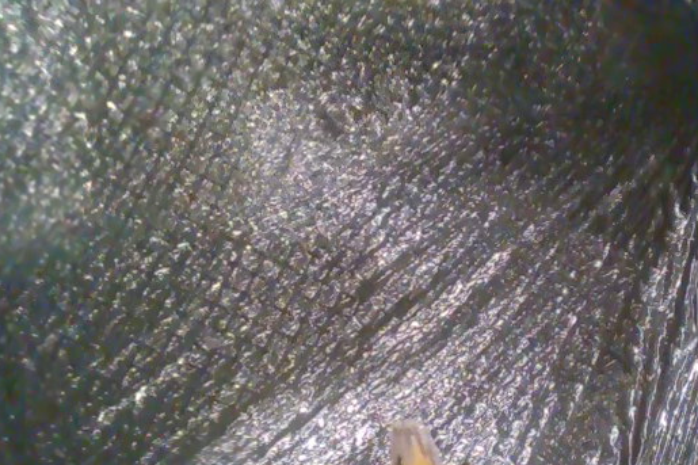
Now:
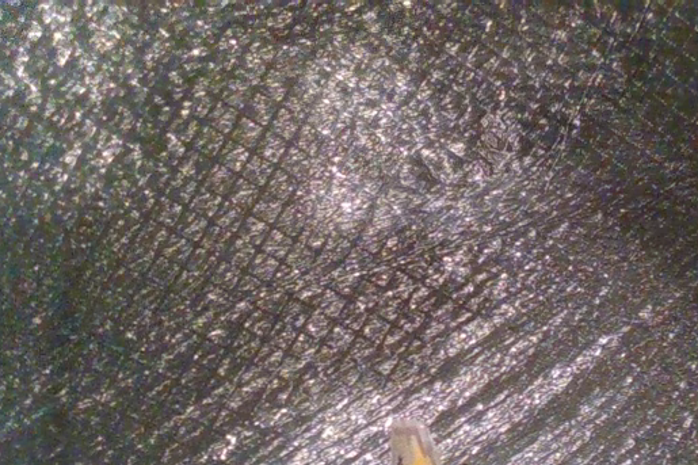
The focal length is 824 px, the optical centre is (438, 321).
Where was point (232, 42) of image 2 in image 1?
[157, 24]
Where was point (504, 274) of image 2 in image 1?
[406, 206]
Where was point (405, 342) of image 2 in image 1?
[327, 269]
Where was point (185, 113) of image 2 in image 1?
[122, 85]
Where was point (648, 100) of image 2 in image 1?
[513, 54]
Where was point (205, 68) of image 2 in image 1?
[136, 47]
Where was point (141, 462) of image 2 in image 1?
[109, 385]
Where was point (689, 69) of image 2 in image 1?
[544, 26]
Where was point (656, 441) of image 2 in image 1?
[546, 339]
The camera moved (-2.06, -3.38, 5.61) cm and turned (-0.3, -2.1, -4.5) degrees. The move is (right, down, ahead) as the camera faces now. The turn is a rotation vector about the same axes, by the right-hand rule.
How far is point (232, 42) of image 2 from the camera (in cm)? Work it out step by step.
Match in image 1: (157, 24)
Lens distortion: small
Without the rotation = (157, 24) rotated by (0.3, 2.1, 4.5) degrees = (214, 3)
Parallax in y = 3 − 42 = -39 px
Pixels from centre = 3 − 321 = -318 px
Depth = (focal length × move down − pixels from centre × move ahead) / parallax = (824 × (-3.38) − (-318) × 5.61) / (-39) = (-2785.12 − (-1783.98)) / (-39) = -1001.14 / (-39) = 25.7 cm
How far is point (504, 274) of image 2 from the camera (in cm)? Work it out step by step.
Match in image 1: (406, 206)
Lens distortion: small
Without the rotation = (406, 206) rotated by (0.3, 2.1, 4.5) degrees = (445, 201)
Parallax in y = 201 − 274 = -73 px
Pixels from centre = 201 − 321 = -120 px
Depth = (focal length × move down − pixels from centre × move ahead) / parallax = (824 × (-3.38) − (-120) × 5.61) / (-73) = (-2785.12 − (-673.2)) / (-73) = -2111.92 / (-73) = 28.9 cm
